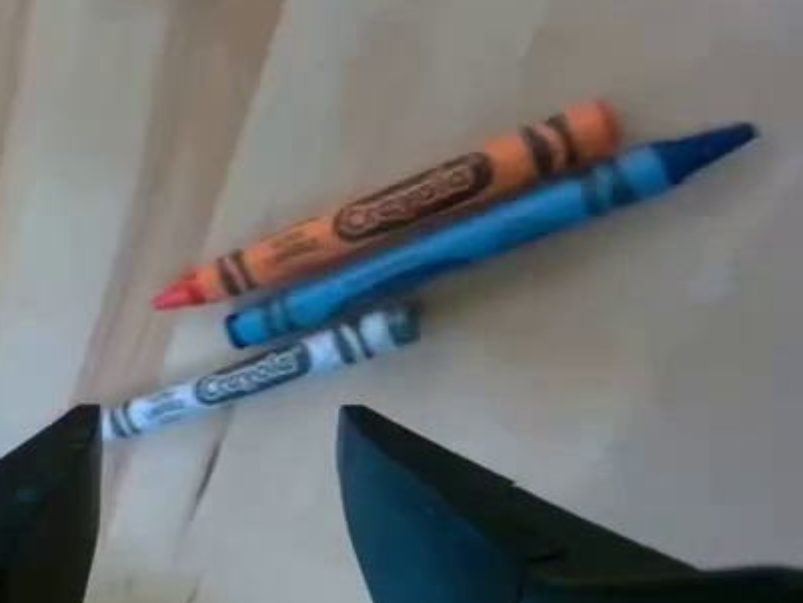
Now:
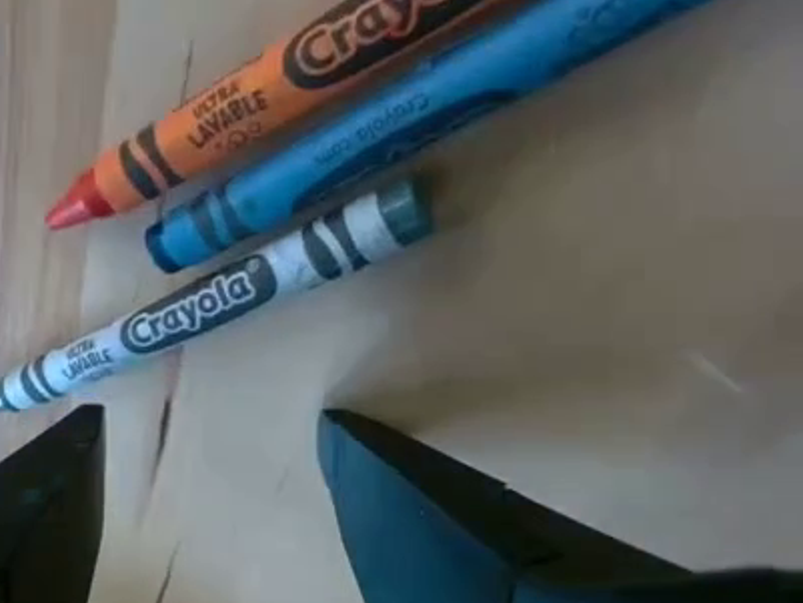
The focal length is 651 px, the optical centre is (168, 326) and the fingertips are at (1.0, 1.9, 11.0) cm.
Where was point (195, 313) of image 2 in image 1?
[251, 378]
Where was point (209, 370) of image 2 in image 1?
[254, 424]
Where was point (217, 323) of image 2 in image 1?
[266, 386]
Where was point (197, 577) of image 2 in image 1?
out of view
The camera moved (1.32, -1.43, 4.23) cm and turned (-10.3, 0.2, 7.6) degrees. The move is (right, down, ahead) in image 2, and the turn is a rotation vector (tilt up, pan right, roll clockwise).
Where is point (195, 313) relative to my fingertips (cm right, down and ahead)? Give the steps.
Match in image 1: (251, 378)
Lens distortion: small
With the camera's turn undone = (251, 378) rotated by (10.3, -0.2, -7.6) degrees = (247, 250)
Parallax in y = 250 - 313 = -63 px
Pixels from centre = 250 - 326 = -76 px
Depth = (focal length · move down - pixels from centre · move ahead) / parallax = (651 · (-1.43) - (-76) · 4.23) / (-63) = (-930.93 - (-321.48)) / (-63) = -609.45 / (-63) = 9.7 cm
Right of the camera = (x - centre x) · depth / focal length = (195 - 168) · 9.7 / 651 = 0.4 cm
Down from the camera = (y - centre y) · depth / focal length = (313 - 326) · 9.7 / 651 = -0.2 cm
Offset = (right, down, depth) - fingertips = (0.4, -0.2, 9.7) - (1.0, 1.9, 11.0) = (-0.6, -2.1, -1.3) cm
If I closed now, would that point be between the fingertips? no
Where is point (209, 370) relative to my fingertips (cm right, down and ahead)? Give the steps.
Match in image 1: (254, 424)
Lens distortion: small
With the camera's turn undone = (254, 424) rotated by (10.3, -0.2, -7.6) degrees = (255, 295)
Parallax in y = 295 - 370 = -75 px
Pixels from centre = 295 - 326 = -31 px
Depth = (focal length · move down - pixels from centre · move ahead) / parallax = (651 · (-1.43) - (-31) · 4.23) / (-75) = (-930.93 - (-131.13)) / (-75) = -799.8 / (-75) = 10.7 cm
Right of the camera = (x - centre x) · depth / focal length = (209 - 168) · 10.7 / 651 = 0.7 cm
Down from the camera = (y - centre y) · depth / focal length = (370 - 326) · 10.7 / 651 = 0.7 cm
Offset = (right, down, depth) - fingertips = (0.7, 0.7, 10.7) - (1.0, 1.9, 11.0) = (-0.3, -1.2, -0.3) cm
If I closed now, would that point be between the fingertips? maybe
